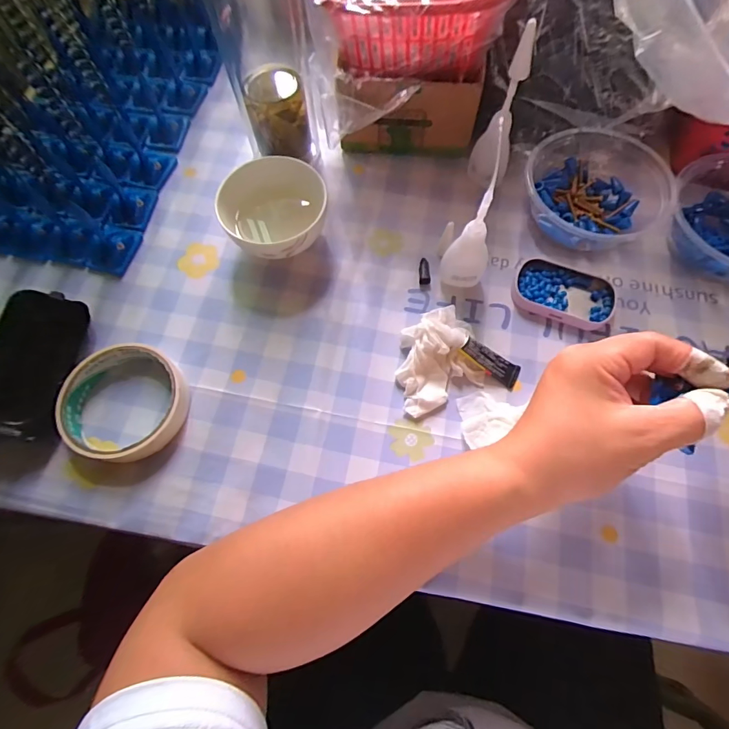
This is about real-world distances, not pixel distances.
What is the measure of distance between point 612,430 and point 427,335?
139 mm

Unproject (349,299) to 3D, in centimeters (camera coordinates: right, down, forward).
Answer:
(-1.2, -5.5, 34.5)

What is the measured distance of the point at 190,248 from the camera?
1.202 ft

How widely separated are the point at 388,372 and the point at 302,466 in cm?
9.6

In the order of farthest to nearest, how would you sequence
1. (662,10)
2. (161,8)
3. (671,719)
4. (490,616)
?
(671,719) > (490,616) > (161,8) > (662,10)

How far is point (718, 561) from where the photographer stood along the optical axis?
0.27 meters

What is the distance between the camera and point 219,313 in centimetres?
34.0

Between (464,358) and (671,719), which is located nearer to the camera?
(464,358)

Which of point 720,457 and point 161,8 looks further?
point 161,8

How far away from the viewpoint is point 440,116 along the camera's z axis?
0.36m

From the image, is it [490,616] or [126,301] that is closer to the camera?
[126,301]

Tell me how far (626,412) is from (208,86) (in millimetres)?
494

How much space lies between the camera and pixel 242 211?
32.6 centimetres

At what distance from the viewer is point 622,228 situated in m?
0.35

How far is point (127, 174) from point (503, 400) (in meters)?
0.39

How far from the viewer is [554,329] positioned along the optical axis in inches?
13.10

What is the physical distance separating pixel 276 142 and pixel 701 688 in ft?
4.07

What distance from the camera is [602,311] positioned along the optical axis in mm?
333

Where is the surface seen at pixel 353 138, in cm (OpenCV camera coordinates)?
(-1.1, -21.7, 39.3)

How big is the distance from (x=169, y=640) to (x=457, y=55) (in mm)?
434

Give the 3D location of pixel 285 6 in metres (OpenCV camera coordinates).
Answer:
(-0.056, -0.257, 0.294)

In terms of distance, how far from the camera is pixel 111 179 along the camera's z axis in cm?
36.6

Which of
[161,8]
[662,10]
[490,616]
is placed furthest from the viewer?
[490,616]
